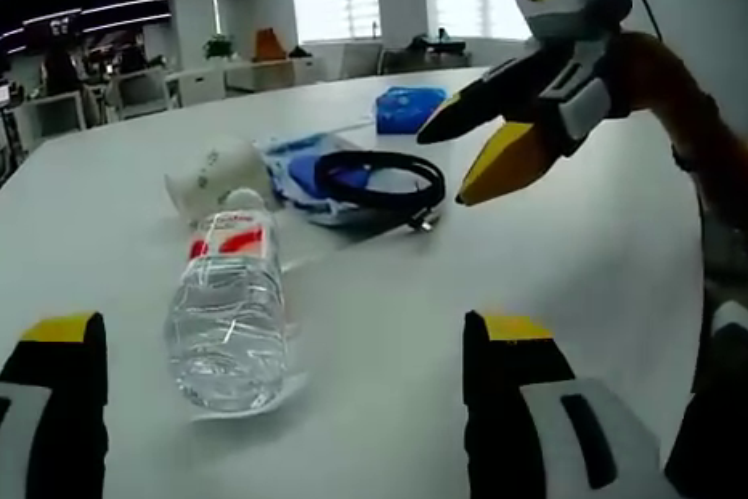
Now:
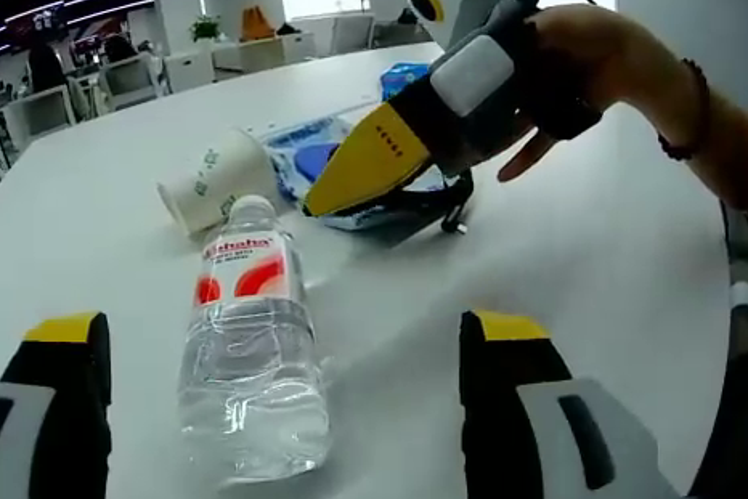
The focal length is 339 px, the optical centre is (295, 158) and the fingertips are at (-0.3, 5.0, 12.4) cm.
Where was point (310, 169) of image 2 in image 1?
[301, 175]
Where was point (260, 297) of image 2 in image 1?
[239, 256]
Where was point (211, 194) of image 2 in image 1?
[210, 188]
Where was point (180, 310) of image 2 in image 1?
[173, 282]
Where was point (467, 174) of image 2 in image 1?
[440, 181]
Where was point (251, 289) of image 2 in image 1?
[232, 248]
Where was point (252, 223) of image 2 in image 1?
[242, 206]
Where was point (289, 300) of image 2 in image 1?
[264, 261]
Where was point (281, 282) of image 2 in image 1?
[258, 247]
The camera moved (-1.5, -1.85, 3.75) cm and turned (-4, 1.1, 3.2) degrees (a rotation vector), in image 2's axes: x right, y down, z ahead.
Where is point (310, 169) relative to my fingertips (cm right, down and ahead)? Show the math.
Match in image 1: (301, 175)
Lens distortion: small
Without the rotation = (301, 175) rotated by (4, -1.1, -3.2) degrees = (295, 151)
Disparity in y = 151 − 169 = -18 px
Pixels from centre = 151 − 158 = -7 px
Depth = (focal length × move down − pixels from centre × move ahead) ÷ disparity = (339 × (-1.85) − (-7) × 3.75) ÷ (-18) = (-627.15 − (-26.25)) ÷ (-18) = -600.9 ÷ (-18) = 33.4 cm
Right of the camera = (x − centre x) × depth ÷ focal length = (310 − 295) × 33.4 ÷ 339 = 1.5 cm
Down from the camera = (y − centre y) × depth ÷ focal length = (169 − 158) × 33.4 ÷ 339 = 1.1 cm
From the fingertips = (right, down, depth) − fingertips = (1.5, 1.1, 33.4) − (-0.3, 5.0, 12.4) = (1.8, -3.9, 21.0) cm
Would the fingertips close on that exact spot? no
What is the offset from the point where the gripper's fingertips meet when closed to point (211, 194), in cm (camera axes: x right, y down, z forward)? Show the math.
Match in image 1: (210, 188)
Lens distortion: small
Without the rotation = (210, 188) rotated by (4, -1.1, -3.2) degrees = (205, 169)
Disparity in y = 169 − 194 = -25 px
Pixels from centre = 169 − 158 = 11 px
Depth = (focal length × move down − pixels from centre × move ahead) ÷ disparity = (339 × (-1.85) − 11 × 3.75) ÷ (-25) = (-627.15 − 41.25) ÷ (-25) = -668.4 ÷ (-25) = 26.7 cm
Right of the camera ≈ -6.8 cm
Down from the camera ≈ 3.0 cm
From the fingertips = (right, down, depth) − fingertips = (-6.8, 3.0, 26.7) − (-0.3, 5.0, 12.4) = (-6.5, -2.0, 14.3) cm
Would the fingertips close on that exact spot? no
